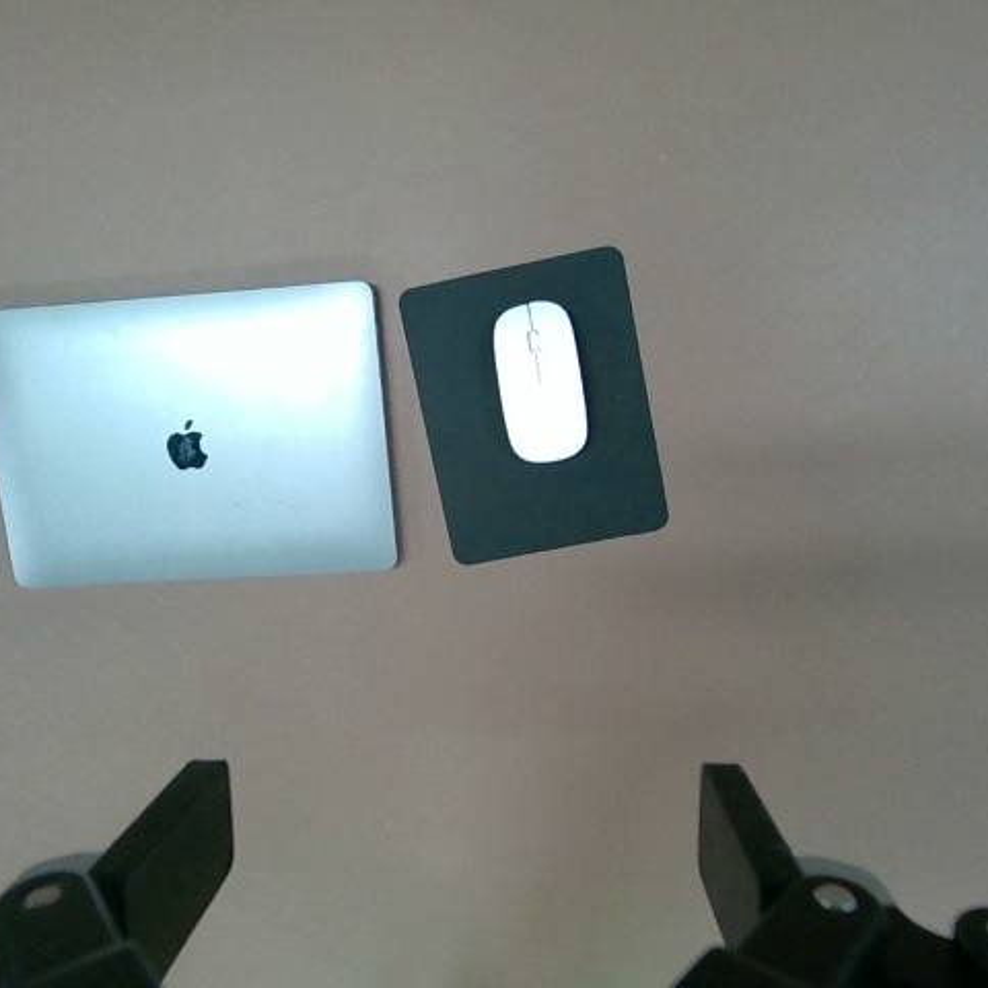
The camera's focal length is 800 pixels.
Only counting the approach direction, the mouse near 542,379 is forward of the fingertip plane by 407 mm.
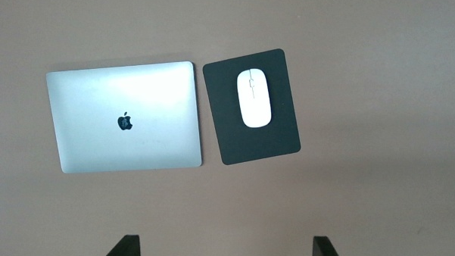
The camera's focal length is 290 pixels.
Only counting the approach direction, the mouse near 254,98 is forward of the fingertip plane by 411 mm.
